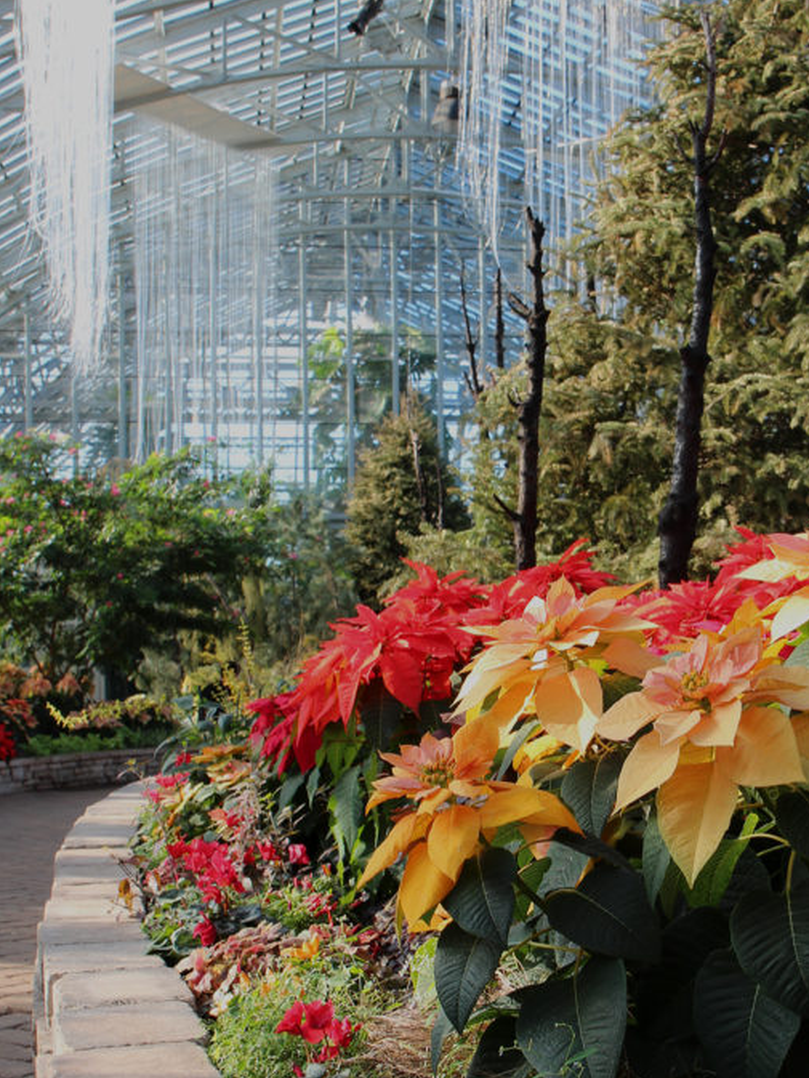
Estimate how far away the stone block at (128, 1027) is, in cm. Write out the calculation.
Edges: (52, 1035), (202, 1022)
Real size ≈ 22.5 cm
Apparent size = √((202 - 52)² + (1035 - 1022)²) = 151 px
Focal length ≈ 1320 px
Distance = focal length × real size / apparent size = 1320 × 22.5 / 151 = 196.7 cm
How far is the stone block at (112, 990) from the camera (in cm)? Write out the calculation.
Edges: (50, 992), (182, 979)
Real size ≈ 22.3 cm
Apparent size = √((182 - 50)² + (992 - 979)²) = 133 px
Distance = focal length × real size / apparent size = 1320 × 22.3 / 133 = 221.3 cm
